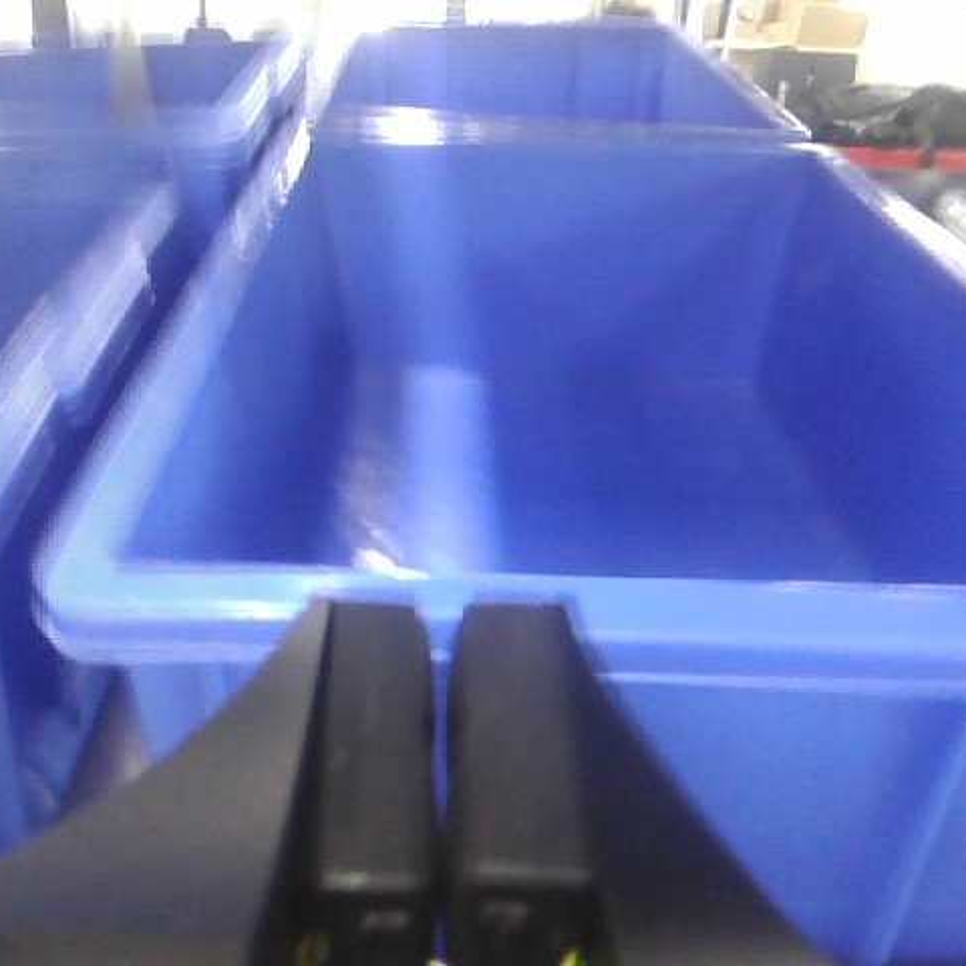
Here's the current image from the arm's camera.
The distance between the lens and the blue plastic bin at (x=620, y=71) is 1.037 m.
